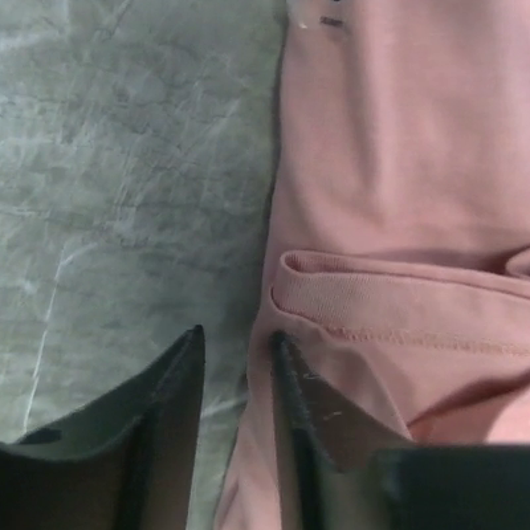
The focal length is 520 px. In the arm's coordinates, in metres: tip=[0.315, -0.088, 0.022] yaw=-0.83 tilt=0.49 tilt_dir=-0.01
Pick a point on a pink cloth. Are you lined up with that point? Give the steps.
Pink cloth: at (476, 257)
Where the gripper would land: (224, 319)
Offset right in the picture: about 0.074 m
Offset up in the picture: about 0.018 m
Picture right, in the arm's axes = (cos(yaw), sin(yaw)) = (cos(-0.83), sin(-0.83)) = (0.675, -0.738)
Picture up, in the arm's axes = (-sin(yaw), cos(yaw)) = (0.738, 0.675)
Move = offset right * picture right + offset up * picture up = 0.074 * (0.675, -0.738) + 0.018 * (0.738, 0.675) = (0.063, -0.042) m
Target = tip + move = (0.315, -0.088) + (0.063, -0.042) = (0.378, -0.130) m
Length of the move = sqrt(0.063^2 + (-0.042)^2) = 0.076 m
Lined up (within 0.02 m)? 0.076 >= 0.02, so no
